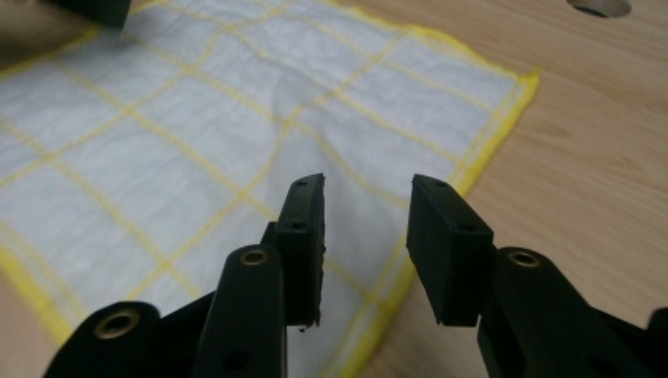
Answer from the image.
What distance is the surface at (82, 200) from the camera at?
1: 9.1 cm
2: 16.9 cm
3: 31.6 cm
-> 2: 16.9 cm
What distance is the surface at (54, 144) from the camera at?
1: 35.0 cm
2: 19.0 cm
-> 2: 19.0 cm
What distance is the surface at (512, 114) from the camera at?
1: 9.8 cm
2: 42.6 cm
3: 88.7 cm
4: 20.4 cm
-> 4: 20.4 cm
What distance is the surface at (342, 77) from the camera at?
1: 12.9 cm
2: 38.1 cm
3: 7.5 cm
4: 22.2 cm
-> 4: 22.2 cm
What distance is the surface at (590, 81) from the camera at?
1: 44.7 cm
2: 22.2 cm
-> 2: 22.2 cm
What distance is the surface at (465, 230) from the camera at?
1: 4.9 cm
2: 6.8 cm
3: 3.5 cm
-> 2: 6.8 cm
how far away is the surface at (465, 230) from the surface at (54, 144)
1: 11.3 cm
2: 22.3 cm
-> 2: 22.3 cm
